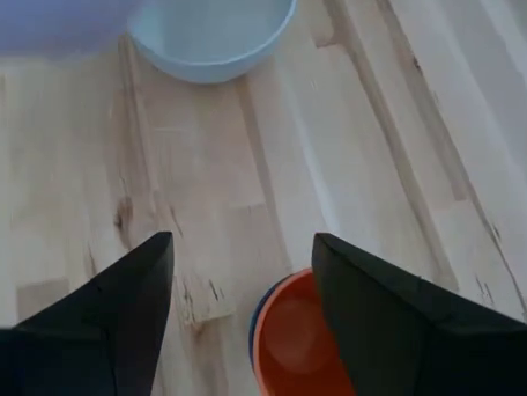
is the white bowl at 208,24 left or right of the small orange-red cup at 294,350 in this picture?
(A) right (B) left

B

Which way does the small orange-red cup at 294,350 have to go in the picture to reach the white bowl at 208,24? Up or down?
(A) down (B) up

B

